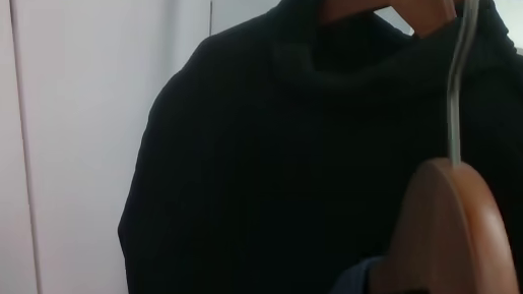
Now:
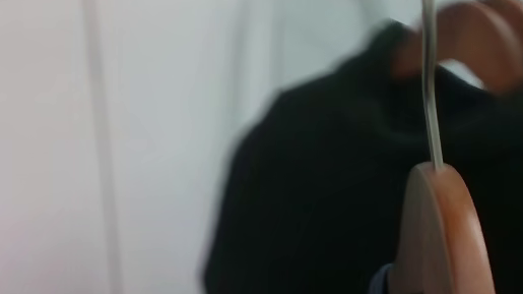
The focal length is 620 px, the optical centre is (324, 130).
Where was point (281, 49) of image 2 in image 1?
[216, 4]
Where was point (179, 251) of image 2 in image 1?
[108, 211]
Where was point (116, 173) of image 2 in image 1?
[38, 129]
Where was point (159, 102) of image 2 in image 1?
[85, 54]
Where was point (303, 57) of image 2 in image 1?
[238, 13]
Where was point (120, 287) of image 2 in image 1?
[45, 247]
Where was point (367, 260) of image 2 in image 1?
[294, 208]
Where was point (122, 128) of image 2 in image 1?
[44, 81]
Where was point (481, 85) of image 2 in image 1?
[411, 31]
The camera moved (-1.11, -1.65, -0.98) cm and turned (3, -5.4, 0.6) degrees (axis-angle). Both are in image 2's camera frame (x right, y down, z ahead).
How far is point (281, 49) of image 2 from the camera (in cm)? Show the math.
Same point in image 1: (216, 4)
Lens distortion: small
Without the rotation = (216, 4) rotated by (-3, 5.4, -0.6) degrees = (275, 40)
Shift in y = 40 - 49 = -9 px, too small to triangulate
Depth ~ 124.4 cm
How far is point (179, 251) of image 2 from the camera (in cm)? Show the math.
Same point in image 1: (108, 211)
Lens distortion: small
Without the rotation = (108, 211) rotated by (-3, 5.4, -0.6) degrees = (171, 244)
Shift in x = 171 - 179 = -8 px, too small to triangulate
Depth ~ 123.8 cm
